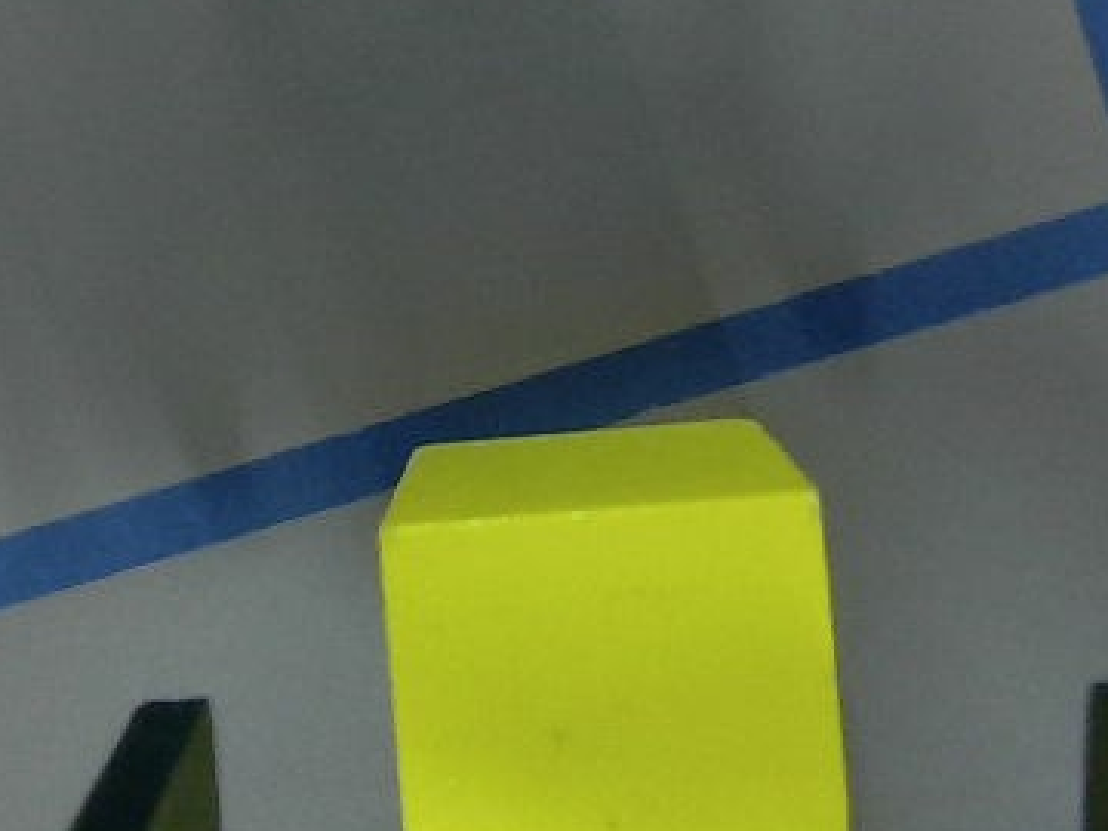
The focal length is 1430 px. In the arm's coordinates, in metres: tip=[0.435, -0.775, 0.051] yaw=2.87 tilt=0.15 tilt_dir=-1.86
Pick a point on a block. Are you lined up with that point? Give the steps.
Block: at (607, 598)
Going straight down, the gripper lands at: (642, 723)
Gap right in the image ≈ -0.003 m
Gap up in the image ≈ 0.015 m
Image right, in the arm's axes = (cos(yaw), sin(yaw)) = (cos(2.87), sin(2.87)) = (-0.963, 0.268)
Image up, in the arm's axes = (-sin(yaw), cos(yaw)) = (-0.268, -0.963)
Move = gap right × image right + gap up × image up = -0.003 × (-0.963, 0.268) + 0.015 × (-0.268, -0.963) = (-0.001, -0.015) m
Goal = tip + move = (0.435, -0.775) + (-0.001, -0.015) = (0.434, -0.790) m
Length of the move = √((-0.001)² + (-0.015)²) = 0.015 m
Lined up (within 0.02 m)? 0.015 < 0.02, so yes
